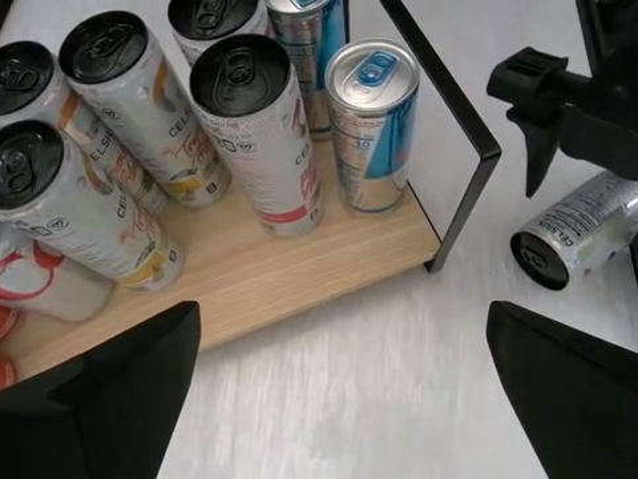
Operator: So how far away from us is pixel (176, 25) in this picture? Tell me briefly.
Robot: Approximately 24.2cm.
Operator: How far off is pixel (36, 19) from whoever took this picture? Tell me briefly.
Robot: Somewhere near 55.1cm.
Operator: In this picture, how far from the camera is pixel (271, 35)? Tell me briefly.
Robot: Approximately 26.0cm.
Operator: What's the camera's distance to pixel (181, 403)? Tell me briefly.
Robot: Maybe 9.4cm.
